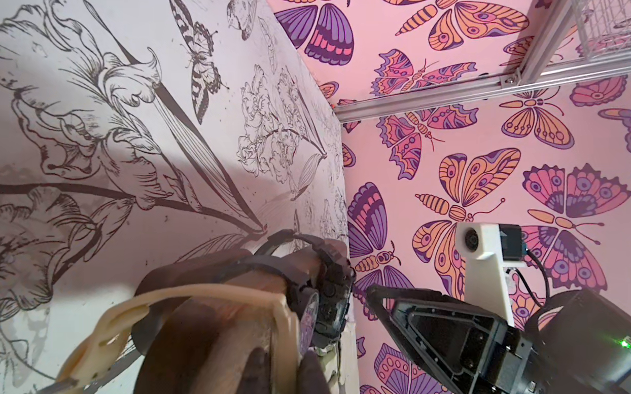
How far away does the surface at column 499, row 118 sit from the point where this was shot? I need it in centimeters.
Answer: Its depth is about 78.2 centimeters.
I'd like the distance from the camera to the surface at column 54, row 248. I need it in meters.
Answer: Its depth is about 0.144 meters.
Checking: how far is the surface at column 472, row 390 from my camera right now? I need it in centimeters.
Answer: 29.8 centimeters.
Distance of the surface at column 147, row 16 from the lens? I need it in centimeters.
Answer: Depth: 21.2 centimeters.
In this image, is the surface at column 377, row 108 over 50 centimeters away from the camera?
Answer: Yep
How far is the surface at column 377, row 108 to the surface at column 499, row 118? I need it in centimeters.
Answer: It's about 26.4 centimeters.
